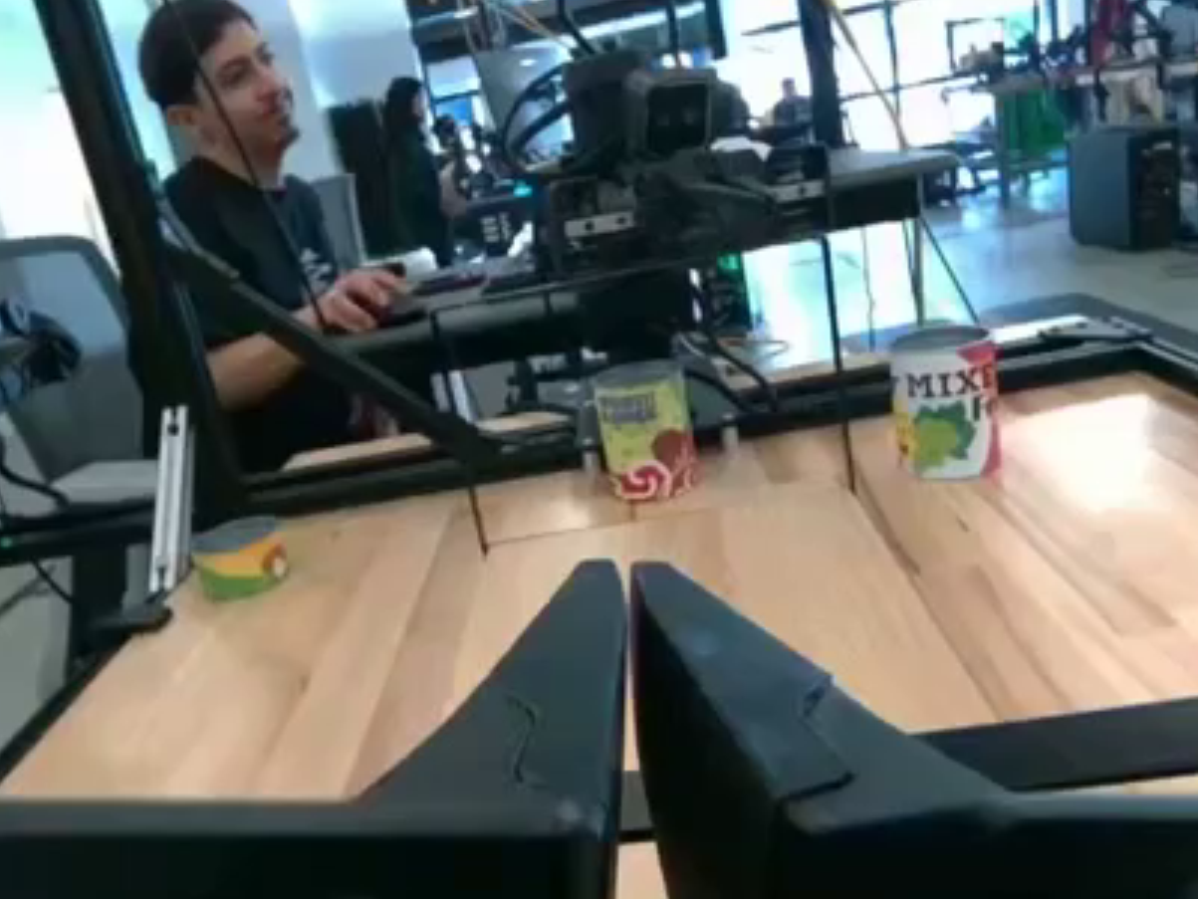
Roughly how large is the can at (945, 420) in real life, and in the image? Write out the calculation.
Physical size ≈ 9.5 cm
Opposite edges: (942, 326), (948, 478)
Size in the image = √((948 - 942)² + (478 - 326)²) = 152 px
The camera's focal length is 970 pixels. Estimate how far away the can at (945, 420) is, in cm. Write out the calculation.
Distance = focal length · physical size / size in the image = 970 · 9.5 / 152 = 60.6 cm
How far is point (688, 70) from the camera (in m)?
0.575
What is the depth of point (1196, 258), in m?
4.254
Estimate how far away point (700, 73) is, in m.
0.575
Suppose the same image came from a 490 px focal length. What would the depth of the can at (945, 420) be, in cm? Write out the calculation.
Distance = focal length · physical size / size in the image = 490 · 9.5 / 152 = 30.6 cm
